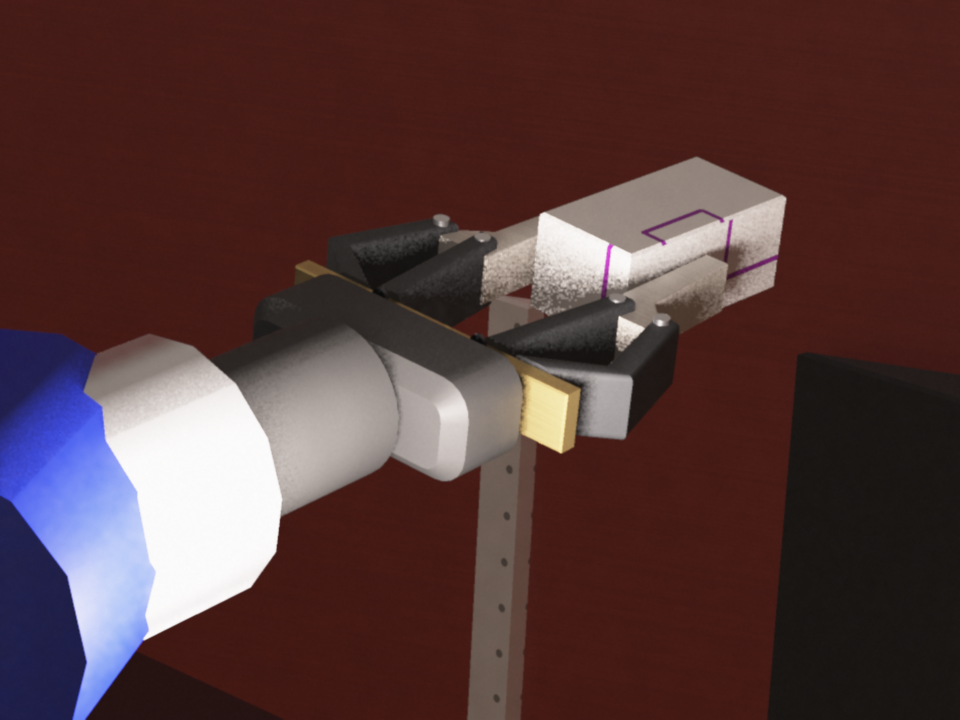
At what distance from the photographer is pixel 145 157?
3.372 m

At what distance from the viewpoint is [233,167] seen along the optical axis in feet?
10.956

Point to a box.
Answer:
(658, 236)

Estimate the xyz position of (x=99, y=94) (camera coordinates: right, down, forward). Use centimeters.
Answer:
(-40.4, -28.2, 337.2)

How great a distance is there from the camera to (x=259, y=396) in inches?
29.92

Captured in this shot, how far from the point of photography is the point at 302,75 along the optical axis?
10.776ft

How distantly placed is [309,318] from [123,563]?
0.122 metres

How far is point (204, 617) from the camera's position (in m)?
3.493

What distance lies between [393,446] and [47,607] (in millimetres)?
151

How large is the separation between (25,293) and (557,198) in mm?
632

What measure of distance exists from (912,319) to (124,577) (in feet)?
8.143

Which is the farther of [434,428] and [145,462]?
[434,428]

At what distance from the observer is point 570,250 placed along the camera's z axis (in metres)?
0.872

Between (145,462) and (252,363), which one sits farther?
(252,363)

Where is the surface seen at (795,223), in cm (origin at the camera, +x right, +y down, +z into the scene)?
(31.2, -13.5, 314.0)

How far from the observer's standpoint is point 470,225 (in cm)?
326.2

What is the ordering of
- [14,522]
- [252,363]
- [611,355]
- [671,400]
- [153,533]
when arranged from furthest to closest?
[671,400] → [611,355] → [252,363] → [153,533] → [14,522]

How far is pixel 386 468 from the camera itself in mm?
3368
